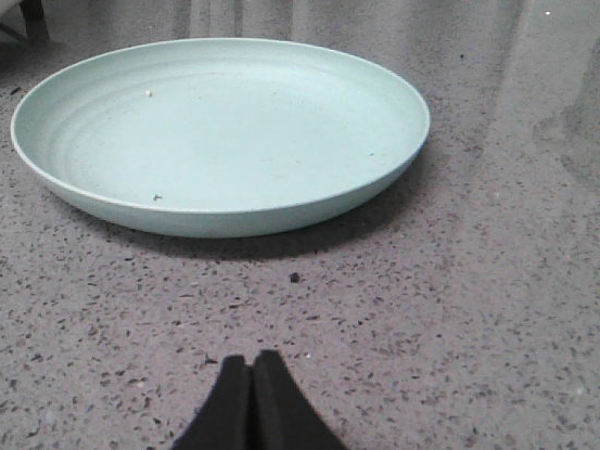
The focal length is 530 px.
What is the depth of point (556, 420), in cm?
15.5
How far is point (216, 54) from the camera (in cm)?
34.7
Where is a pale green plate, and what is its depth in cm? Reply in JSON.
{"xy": [220, 129], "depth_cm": 29.6}
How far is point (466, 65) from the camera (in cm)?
38.8
